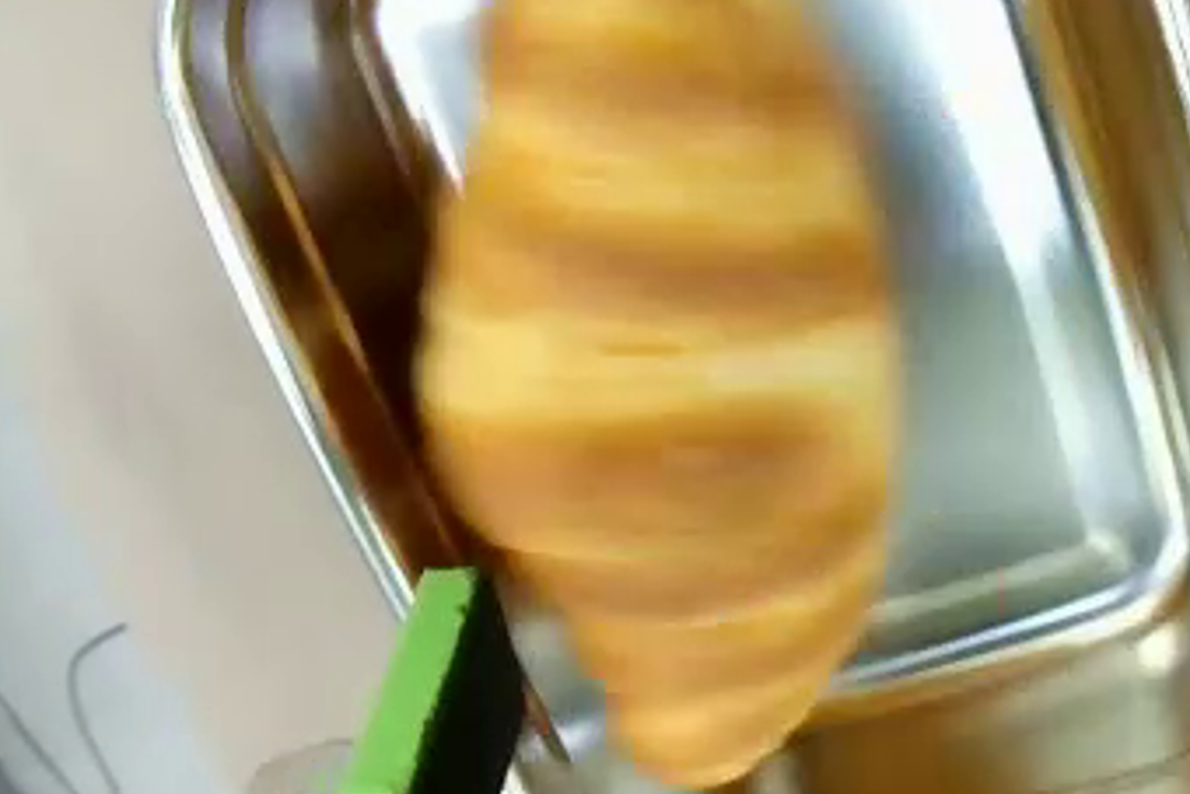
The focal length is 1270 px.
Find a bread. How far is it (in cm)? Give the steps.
Location: (659, 341)
Endpoints: (421, 318), (894, 318)
Apparent size = 894 - 421 = 473 px
Real size ≈ 6.3 cm
Distance = focal length · real size / apparent size = 1270 · 6.3 / 473 = 16.9 cm
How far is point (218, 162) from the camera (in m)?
0.160
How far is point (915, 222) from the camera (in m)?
0.210
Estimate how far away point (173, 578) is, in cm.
24.6
